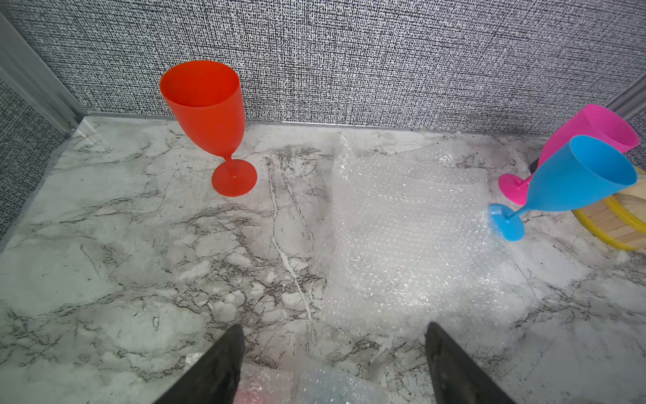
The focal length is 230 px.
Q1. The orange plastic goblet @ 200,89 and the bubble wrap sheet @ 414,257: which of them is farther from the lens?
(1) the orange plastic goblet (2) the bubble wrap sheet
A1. 2

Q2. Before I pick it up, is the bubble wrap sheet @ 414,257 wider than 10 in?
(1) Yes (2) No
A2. 1

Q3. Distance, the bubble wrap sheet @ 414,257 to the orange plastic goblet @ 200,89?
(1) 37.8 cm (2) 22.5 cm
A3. 1

